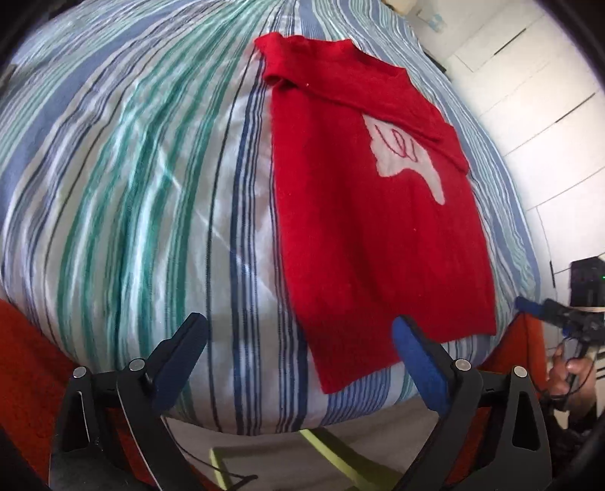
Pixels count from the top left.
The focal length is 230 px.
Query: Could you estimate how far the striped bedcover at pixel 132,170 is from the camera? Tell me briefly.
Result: About 0.128 metres from the camera.
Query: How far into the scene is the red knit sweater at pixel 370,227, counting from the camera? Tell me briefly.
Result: Close to 0.192 metres.
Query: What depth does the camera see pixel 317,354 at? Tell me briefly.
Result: Close to 0.138 metres.
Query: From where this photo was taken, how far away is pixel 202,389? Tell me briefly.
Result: It's 0.106 metres away.
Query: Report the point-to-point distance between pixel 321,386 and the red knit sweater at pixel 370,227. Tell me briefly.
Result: I'd say 0.132 metres.
